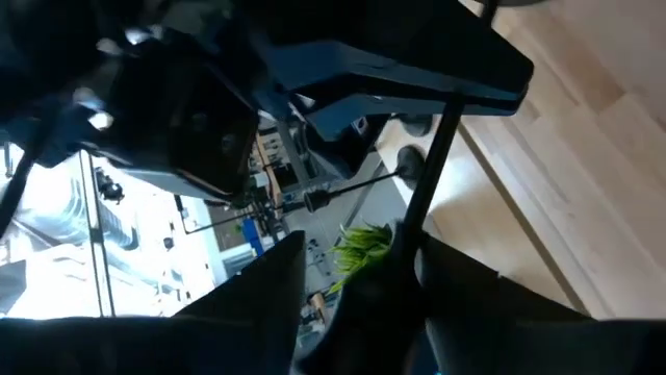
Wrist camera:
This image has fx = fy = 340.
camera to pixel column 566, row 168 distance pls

about 0.456 m

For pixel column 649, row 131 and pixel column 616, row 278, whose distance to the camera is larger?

pixel column 616, row 278

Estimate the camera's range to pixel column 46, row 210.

about 3.189 m

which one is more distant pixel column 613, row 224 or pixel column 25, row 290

pixel column 25, row 290

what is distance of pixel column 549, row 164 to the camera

about 0.480 m

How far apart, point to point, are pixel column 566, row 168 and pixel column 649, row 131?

about 0.109 m

